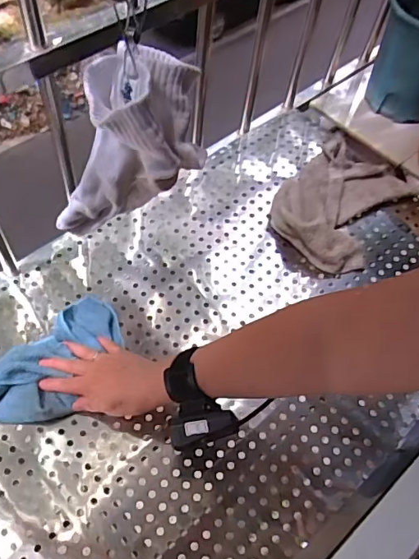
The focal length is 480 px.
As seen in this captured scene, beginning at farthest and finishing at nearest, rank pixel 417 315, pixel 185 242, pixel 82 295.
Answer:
pixel 185 242
pixel 82 295
pixel 417 315

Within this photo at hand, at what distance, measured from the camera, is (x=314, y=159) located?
818 mm

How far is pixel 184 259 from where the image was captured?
2.331 ft

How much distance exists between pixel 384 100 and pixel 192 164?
1.949 feet

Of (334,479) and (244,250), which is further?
(244,250)

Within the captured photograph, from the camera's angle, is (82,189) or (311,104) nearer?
(82,189)

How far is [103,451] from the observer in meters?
0.549

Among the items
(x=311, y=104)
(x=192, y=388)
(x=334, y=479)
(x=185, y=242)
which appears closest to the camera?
(x=192, y=388)

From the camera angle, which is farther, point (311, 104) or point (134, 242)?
point (311, 104)

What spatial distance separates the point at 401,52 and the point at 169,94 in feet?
1.855

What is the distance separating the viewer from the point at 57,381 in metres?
0.563

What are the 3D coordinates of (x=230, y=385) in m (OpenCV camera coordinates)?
(0.020, 0.106, 0.467)

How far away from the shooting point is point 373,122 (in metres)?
0.901

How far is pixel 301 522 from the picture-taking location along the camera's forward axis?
1.708 feet

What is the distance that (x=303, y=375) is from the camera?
434 mm

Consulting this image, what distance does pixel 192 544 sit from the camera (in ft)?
1.635

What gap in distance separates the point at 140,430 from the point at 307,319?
0.853 ft

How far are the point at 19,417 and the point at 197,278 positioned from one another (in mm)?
301

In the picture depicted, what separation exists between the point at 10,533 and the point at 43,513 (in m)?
0.037

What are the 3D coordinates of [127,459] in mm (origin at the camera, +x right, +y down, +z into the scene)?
(-96, 213, 546)

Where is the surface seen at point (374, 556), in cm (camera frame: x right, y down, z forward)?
(17.8, 30.1, 50.4)

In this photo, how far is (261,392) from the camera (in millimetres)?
460

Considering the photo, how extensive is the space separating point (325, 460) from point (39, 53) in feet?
1.757
